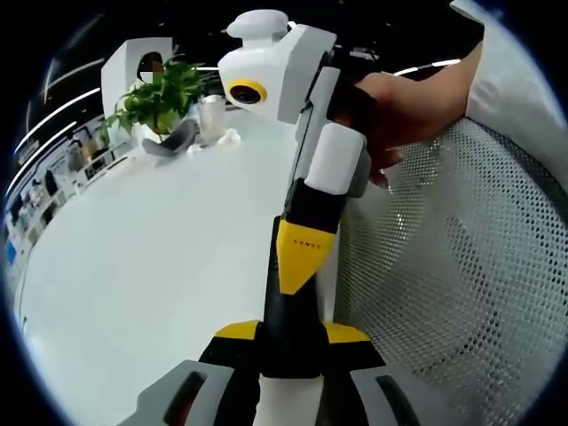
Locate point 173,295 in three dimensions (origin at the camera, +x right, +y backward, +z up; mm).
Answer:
(-108, -135, -61)

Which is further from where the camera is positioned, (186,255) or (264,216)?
(264,216)

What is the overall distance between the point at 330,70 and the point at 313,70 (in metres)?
0.015

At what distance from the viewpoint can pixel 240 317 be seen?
0.416 feet

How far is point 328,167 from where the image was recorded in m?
0.067

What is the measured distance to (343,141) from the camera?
0.208ft

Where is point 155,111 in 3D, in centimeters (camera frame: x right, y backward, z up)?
(-38.7, -34.1, 32.7)

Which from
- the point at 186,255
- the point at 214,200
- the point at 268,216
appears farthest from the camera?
the point at 214,200

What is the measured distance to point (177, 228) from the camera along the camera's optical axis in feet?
0.657

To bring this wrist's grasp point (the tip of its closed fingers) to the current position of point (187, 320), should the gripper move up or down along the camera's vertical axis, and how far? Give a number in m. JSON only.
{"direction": "down", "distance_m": 0.025}

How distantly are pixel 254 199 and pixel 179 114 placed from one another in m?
0.448

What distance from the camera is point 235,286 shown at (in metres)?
0.147

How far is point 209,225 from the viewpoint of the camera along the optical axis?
0.203 metres

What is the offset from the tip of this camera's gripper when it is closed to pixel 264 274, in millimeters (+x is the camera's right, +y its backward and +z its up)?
(-22, -32, 10)

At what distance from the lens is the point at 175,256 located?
169 mm

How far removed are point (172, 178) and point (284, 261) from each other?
0.346 metres

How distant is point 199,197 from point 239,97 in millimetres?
184

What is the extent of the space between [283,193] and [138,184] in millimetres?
354

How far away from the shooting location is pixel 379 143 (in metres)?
0.105

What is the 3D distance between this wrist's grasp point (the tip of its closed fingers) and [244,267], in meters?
0.057

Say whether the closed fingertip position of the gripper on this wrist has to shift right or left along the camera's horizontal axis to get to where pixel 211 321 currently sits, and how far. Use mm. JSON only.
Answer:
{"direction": "left", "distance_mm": 61}

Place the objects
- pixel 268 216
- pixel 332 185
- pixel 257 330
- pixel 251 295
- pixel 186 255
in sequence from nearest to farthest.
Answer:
pixel 332 185, pixel 257 330, pixel 251 295, pixel 186 255, pixel 268 216

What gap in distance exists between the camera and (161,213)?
0.224 m

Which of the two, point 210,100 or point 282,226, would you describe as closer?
point 282,226

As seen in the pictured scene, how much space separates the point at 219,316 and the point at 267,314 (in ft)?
0.151

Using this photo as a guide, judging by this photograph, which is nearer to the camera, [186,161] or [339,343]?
[339,343]

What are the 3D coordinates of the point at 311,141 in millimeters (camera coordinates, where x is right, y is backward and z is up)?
(7, -69, 34)
